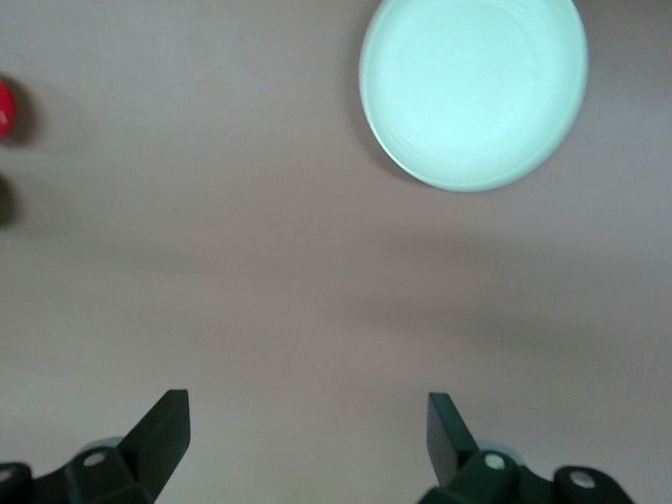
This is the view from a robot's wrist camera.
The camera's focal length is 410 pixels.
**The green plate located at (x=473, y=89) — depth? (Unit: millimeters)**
433 millimeters

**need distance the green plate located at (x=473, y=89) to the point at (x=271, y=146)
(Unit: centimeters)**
22.8 centimeters

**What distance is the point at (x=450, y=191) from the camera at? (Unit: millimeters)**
466 millimeters

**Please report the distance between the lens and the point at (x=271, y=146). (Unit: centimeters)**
45.6 centimeters

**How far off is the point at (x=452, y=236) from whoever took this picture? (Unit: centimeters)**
48.0 centimeters

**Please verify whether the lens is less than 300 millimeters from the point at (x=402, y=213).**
no

